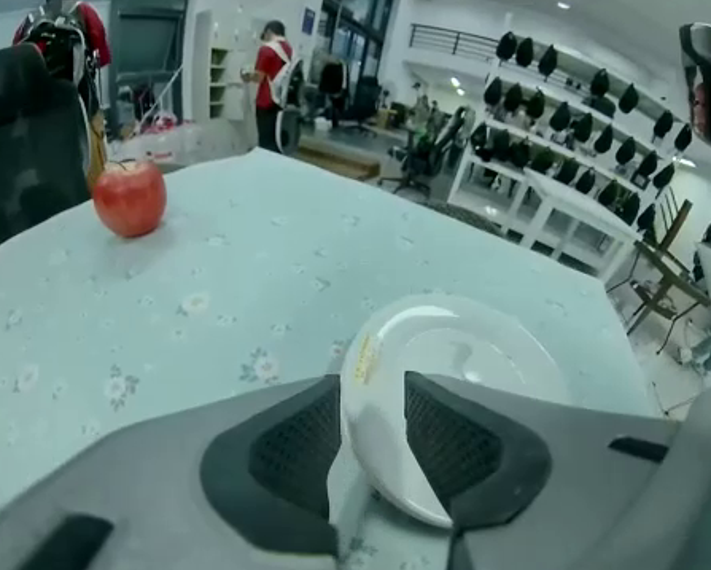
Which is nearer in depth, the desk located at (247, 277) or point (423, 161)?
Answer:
desk located at (247, 277)
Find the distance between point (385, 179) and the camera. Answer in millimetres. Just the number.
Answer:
2745
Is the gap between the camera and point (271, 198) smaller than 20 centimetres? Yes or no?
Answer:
no
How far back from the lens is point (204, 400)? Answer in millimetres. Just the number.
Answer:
124
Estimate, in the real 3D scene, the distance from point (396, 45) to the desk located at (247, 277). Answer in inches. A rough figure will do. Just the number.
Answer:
281
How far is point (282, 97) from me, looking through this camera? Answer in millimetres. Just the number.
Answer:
1663
